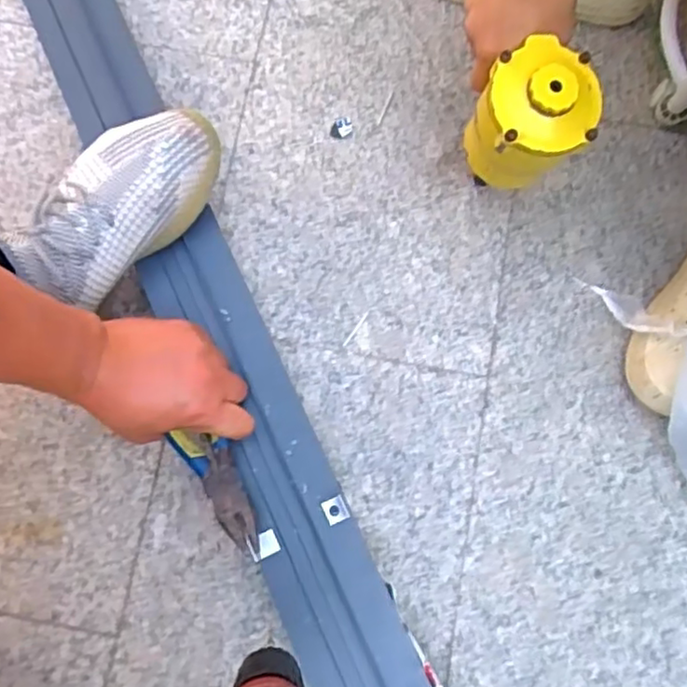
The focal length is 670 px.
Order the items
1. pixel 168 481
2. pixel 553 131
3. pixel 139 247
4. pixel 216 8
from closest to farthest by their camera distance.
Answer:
pixel 553 131 < pixel 139 247 < pixel 168 481 < pixel 216 8

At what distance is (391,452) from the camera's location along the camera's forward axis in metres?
0.65

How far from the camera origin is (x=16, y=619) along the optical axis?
607 millimetres

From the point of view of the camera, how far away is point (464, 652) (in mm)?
607

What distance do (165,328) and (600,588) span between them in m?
0.46

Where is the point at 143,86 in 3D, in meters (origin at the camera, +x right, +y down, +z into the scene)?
(-0.223, -0.286, 0.743)

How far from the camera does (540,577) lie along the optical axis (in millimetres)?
624

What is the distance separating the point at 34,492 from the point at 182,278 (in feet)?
0.81

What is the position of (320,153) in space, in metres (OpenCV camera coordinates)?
(-0.025, -0.203, 0.714)

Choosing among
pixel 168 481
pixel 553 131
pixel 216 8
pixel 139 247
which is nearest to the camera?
pixel 553 131

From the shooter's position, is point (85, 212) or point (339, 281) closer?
point (85, 212)

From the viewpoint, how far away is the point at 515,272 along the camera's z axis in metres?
0.69

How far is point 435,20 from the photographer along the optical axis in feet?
2.47

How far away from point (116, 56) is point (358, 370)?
0.45 m

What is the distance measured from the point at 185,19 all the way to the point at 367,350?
1.390 feet

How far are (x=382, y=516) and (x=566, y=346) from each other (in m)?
0.25

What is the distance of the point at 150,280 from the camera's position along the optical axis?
24.62 inches

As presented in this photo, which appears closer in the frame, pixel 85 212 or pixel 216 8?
pixel 85 212

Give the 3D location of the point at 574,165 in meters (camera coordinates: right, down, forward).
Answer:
(0.248, -0.191, 0.721)

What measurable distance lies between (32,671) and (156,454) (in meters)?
0.22

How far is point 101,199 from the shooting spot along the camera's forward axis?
55.3 centimetres

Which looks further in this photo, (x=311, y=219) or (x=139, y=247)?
(x=311, y=219)

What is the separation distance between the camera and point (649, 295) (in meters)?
0.69
